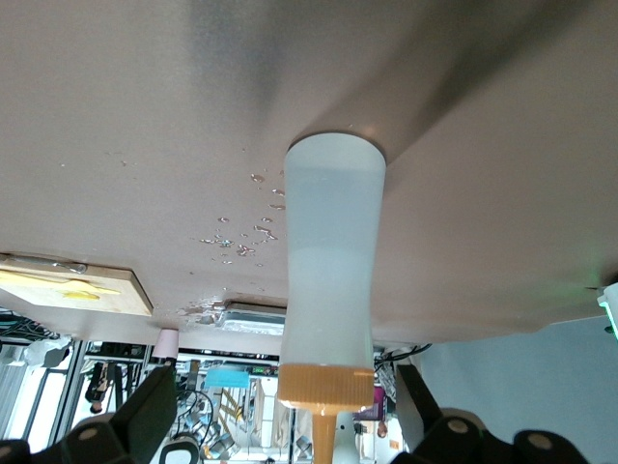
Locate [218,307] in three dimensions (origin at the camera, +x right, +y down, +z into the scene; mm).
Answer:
(-201, 161, 810)

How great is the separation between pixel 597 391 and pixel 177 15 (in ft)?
5.242

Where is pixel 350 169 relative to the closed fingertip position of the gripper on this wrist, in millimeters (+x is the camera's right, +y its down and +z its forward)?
(35, -99, 66)

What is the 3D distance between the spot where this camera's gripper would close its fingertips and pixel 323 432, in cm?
5.8

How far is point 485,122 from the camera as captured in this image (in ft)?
0.718

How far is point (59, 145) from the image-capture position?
0.874 feet

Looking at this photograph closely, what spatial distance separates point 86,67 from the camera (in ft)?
0.648

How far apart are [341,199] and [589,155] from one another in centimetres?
16.7

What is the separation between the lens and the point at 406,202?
31.6 cm

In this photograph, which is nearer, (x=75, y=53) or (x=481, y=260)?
(x=75, y=53)

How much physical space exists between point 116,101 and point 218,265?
1.053ft

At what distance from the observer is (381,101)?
0.683ft

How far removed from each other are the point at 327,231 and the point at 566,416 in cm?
156.9

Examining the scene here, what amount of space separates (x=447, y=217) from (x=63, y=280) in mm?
568

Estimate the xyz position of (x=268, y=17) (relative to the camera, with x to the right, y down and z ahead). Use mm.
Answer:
(-19, -96, 165)

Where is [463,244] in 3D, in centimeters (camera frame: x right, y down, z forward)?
(16.0, 1.1, 39.4)

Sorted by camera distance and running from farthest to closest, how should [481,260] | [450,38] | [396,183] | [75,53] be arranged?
1. [481,260]
2. [396,183]
3. [75,53]
4. [450,38]

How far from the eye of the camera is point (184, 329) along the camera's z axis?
3.848ft

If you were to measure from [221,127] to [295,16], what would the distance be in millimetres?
93

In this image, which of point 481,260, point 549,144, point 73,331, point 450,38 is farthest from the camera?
point 73,331

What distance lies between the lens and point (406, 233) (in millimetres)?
376

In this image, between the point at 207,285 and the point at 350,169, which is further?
the point at 207,285

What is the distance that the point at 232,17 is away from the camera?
166 mm

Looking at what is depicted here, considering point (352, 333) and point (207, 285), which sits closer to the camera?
point (352, 333)

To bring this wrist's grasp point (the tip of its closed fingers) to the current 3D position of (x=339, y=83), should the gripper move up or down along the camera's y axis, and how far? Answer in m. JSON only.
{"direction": "up", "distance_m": 0.140}

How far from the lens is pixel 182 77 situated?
0.658 ft

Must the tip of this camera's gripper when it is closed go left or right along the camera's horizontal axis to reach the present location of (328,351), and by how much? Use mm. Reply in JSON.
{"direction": "right", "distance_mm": 20}
